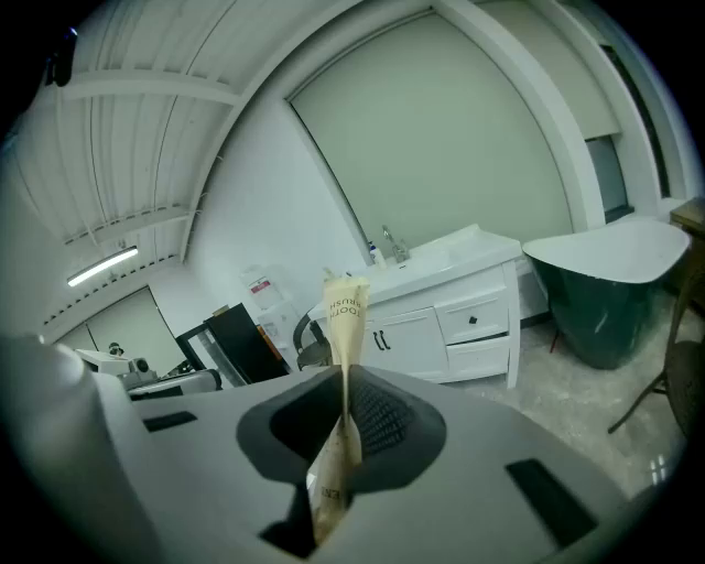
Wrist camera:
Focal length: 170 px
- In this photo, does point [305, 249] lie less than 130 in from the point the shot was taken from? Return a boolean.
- true
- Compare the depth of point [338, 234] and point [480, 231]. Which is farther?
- point [338, 234]
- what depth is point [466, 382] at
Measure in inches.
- 30.6 in
